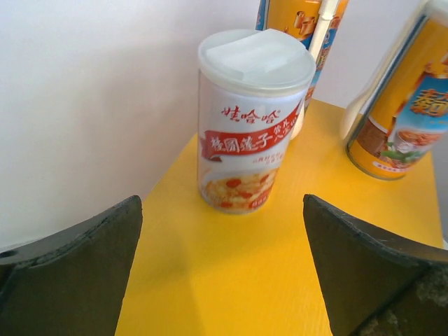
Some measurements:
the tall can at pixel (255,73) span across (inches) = 2.3
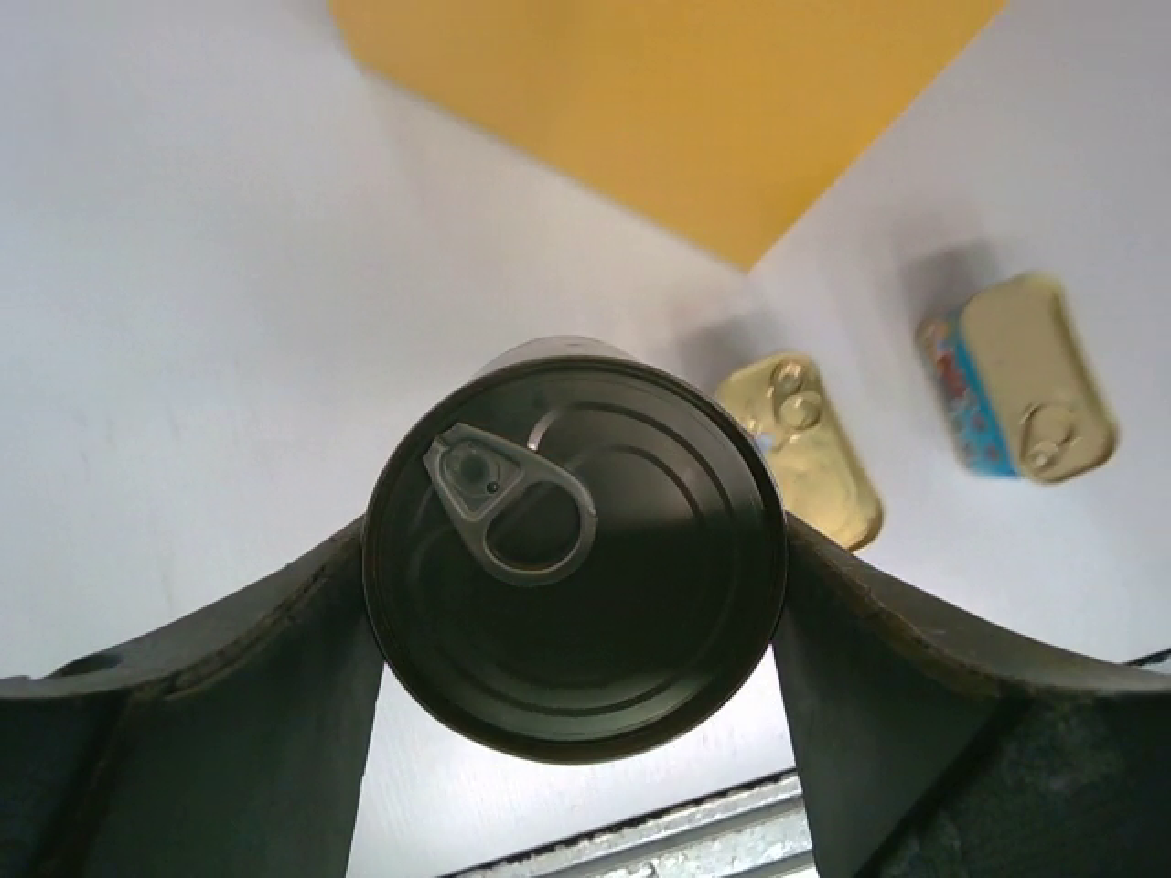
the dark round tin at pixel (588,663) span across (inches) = 2.9
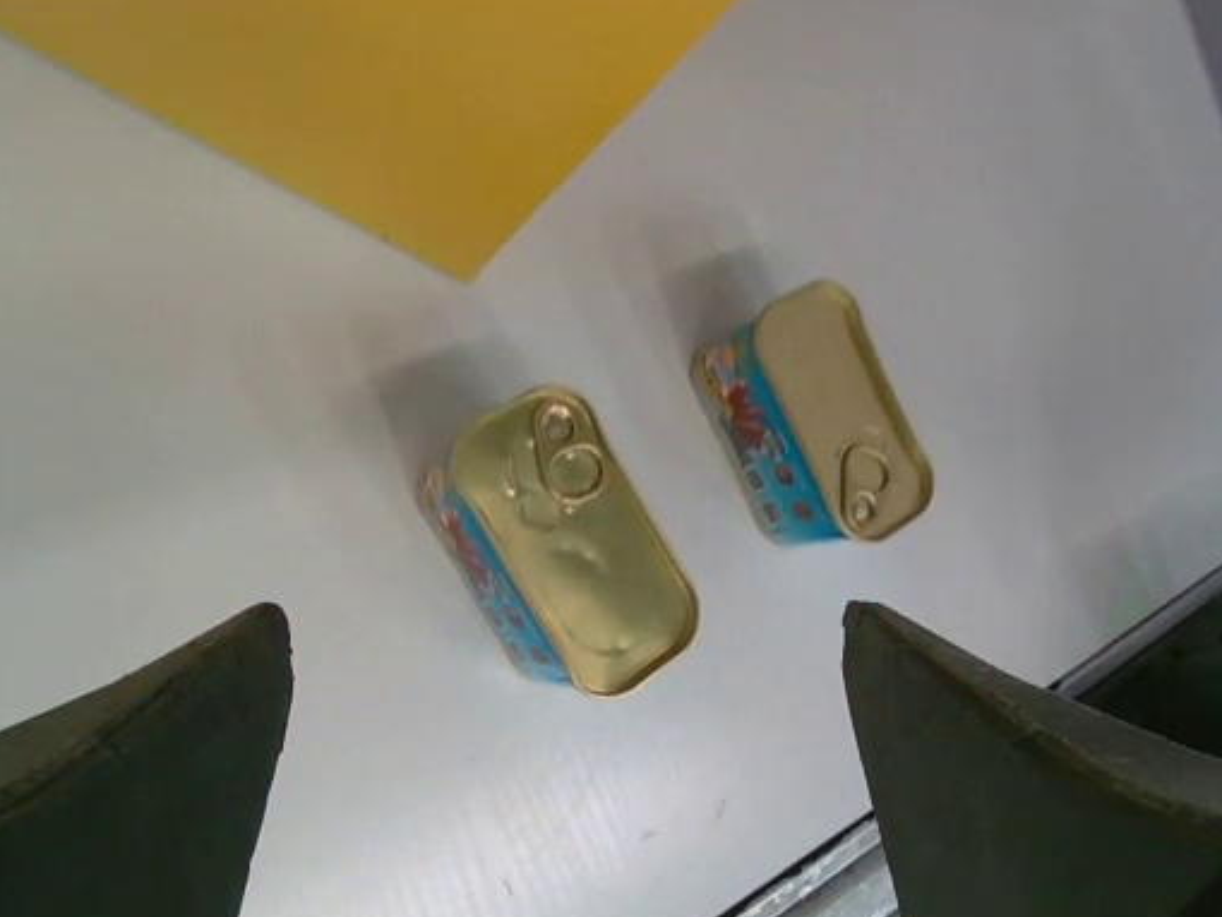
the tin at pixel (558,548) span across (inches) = 2.6
